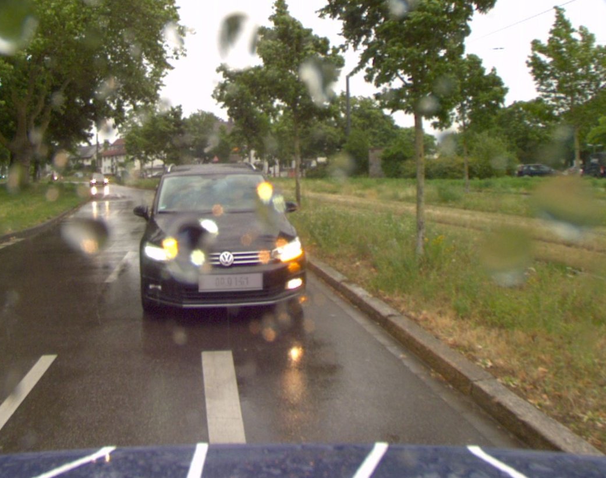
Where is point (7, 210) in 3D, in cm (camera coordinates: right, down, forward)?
(-1122, -101, 1828)

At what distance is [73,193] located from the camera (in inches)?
1190

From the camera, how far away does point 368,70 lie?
7.55m

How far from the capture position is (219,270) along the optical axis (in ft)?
16.5

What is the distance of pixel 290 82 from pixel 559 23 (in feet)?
33.4

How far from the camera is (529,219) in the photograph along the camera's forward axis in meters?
17.2

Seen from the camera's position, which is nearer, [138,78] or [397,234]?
[397,234]

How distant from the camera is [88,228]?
49.3ft

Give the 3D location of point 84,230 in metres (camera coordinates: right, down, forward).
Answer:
(-6.49, -0.20, 14.67)

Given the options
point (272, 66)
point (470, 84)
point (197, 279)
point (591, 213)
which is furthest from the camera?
point (470, 84)

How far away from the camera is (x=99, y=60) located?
27.4 metres

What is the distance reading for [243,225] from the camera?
603 cm

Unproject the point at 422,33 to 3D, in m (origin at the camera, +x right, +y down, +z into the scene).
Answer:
(1.39, -2.55, 6.71)

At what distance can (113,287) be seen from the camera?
7.49m

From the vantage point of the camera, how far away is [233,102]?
65.0ft

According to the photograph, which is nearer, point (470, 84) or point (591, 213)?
point (591, 213)

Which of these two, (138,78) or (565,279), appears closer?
(565,279)

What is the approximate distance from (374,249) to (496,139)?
38.3m

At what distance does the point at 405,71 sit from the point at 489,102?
17.5 meters

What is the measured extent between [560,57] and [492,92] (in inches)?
205

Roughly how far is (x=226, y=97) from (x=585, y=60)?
1161cm

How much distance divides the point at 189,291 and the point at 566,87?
1703cm

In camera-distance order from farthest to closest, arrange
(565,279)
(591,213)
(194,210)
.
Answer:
(591,213), (565,279), (194,210)
